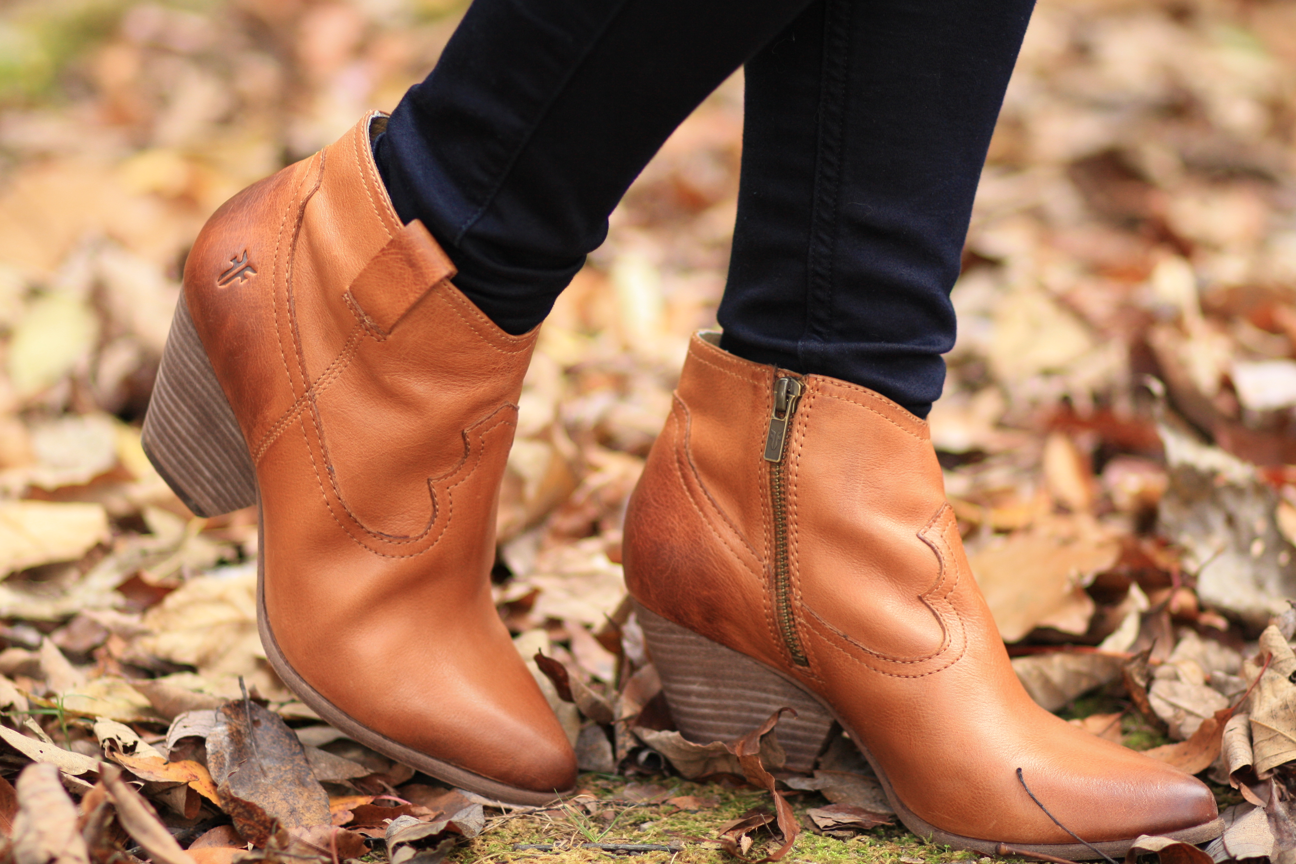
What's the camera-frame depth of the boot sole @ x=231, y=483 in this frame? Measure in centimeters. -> 63.6cm
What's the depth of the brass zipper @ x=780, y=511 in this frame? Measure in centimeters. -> 61.2cm
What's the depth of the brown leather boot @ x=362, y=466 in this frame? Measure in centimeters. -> 58.2cm
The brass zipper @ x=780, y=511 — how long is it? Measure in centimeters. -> 11.8cm
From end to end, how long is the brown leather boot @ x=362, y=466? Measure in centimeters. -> 25.6cm
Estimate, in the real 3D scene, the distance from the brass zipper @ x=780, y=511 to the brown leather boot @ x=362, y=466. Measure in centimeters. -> 17.1cm
